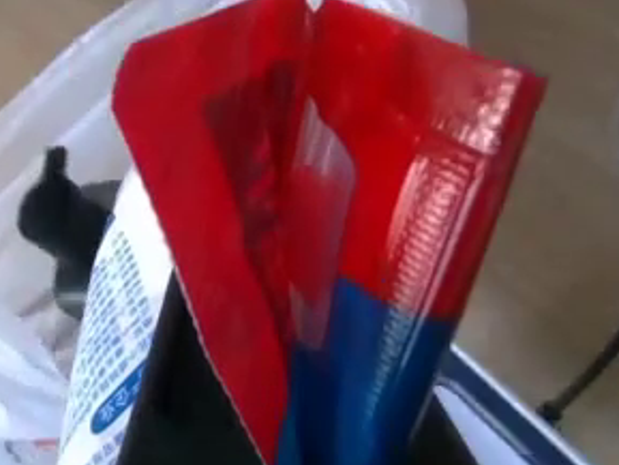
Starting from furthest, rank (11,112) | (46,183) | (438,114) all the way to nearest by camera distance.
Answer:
(11,112) → (46,183) → (438,114)

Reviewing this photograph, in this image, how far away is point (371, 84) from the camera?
6.5 cm

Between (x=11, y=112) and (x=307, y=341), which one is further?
(x=11, y=112)

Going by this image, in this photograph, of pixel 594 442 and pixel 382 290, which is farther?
pixel 594 442

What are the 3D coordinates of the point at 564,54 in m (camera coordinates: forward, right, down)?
(0.396, 0.131, -0.093)

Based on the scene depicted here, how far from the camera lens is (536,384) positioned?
12.97 inches

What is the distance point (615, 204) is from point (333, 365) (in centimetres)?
32.1

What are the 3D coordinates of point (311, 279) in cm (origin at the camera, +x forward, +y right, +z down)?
(6.9, 0.0, 0.5)

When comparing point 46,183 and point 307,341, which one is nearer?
point 307,341

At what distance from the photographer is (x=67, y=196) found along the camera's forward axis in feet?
0.93

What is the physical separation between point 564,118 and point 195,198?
1.140 ft

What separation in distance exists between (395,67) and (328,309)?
0.02m

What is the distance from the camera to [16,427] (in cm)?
31.4

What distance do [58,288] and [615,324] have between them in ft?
0.82

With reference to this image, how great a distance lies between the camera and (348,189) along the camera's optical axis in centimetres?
6.6

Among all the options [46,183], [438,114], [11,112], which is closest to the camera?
[438,114]

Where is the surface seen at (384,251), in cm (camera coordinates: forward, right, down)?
(6.3, 0.6, 0.2)

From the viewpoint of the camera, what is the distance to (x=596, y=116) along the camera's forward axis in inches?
14.85

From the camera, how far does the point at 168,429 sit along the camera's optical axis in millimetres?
76

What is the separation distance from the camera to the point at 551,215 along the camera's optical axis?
1.185ft

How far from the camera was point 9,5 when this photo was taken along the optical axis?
55.2 centimetres

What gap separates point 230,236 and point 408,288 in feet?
0.06

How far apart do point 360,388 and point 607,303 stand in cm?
30.0
